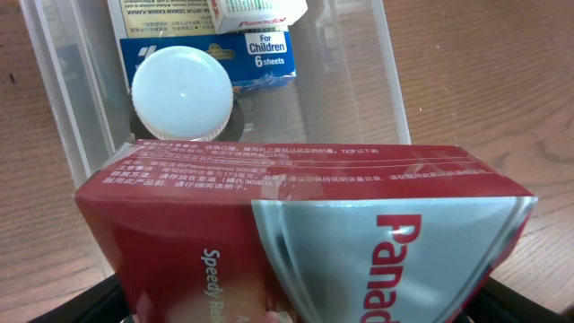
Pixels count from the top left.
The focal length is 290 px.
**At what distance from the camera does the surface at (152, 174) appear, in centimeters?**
5.7 centimeters

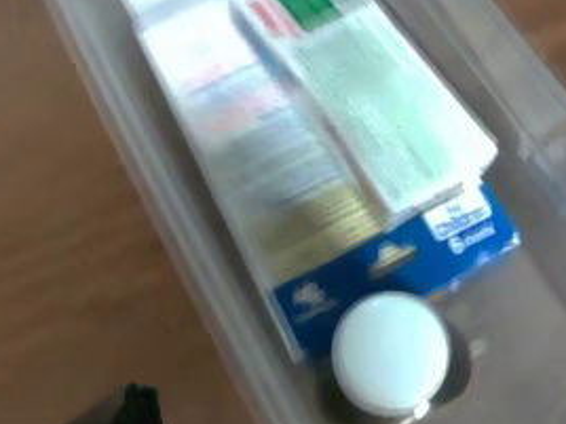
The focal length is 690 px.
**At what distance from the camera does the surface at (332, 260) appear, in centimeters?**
26.5 centimeters

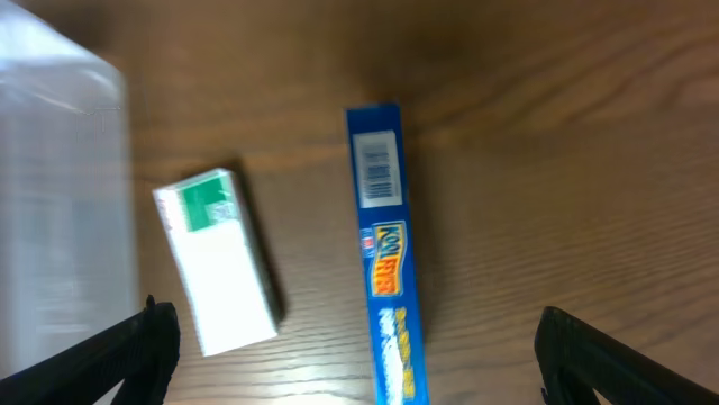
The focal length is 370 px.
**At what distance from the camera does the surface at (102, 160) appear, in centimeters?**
28.0 centimeters

